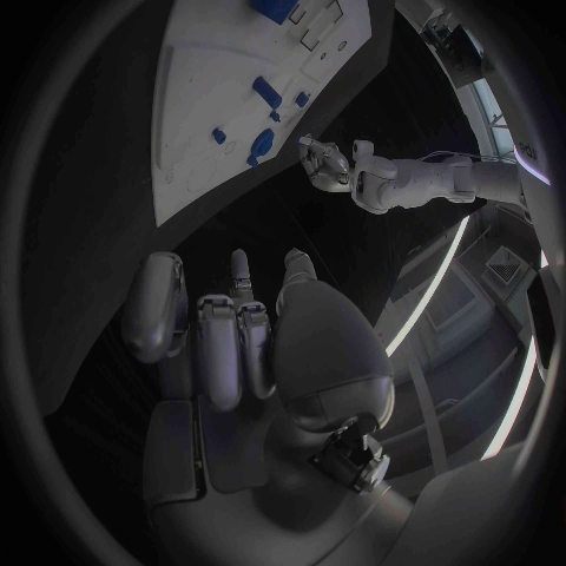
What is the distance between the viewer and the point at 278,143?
13.44 inches

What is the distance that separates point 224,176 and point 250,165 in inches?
3.34

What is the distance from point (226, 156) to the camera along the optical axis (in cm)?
22.5

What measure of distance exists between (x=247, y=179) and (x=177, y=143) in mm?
283

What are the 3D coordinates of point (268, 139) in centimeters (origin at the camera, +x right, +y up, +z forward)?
(-1.9, 22.0, 26.2)

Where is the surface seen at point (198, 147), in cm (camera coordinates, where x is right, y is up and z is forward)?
(-9.6, 13.0, 15.4)

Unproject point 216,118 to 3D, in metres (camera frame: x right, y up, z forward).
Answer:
(-0.071, 0.152, 0.140)

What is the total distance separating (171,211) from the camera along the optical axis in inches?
8.18

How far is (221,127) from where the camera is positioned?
15.7 cm

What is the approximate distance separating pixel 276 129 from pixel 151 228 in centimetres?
27.8

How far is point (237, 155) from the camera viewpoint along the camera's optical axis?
0.247m

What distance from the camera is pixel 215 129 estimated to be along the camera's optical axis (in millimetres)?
150

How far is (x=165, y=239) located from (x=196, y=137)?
179 millimetres

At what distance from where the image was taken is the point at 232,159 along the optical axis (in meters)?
0.247

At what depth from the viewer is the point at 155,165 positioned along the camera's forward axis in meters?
0.129

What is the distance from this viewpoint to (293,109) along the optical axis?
0.238 m

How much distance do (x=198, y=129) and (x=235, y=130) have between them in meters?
0.070

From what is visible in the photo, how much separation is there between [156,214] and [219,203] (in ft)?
0.641
